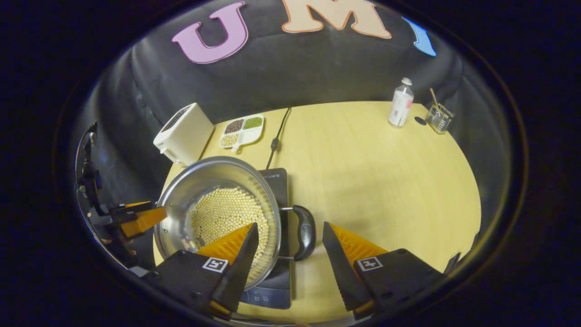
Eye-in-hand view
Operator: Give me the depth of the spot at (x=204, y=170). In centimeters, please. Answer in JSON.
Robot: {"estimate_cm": 27}
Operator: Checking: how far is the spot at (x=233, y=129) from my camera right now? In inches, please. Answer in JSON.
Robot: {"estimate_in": 19}
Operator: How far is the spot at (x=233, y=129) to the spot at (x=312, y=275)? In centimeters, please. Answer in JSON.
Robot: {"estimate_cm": 54}
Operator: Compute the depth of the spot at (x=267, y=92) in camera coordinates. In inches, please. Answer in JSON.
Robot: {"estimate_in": 19}
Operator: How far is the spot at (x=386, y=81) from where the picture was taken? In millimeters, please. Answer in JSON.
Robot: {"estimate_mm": 388}
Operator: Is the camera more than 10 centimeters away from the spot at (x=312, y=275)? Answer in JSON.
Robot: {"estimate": true}
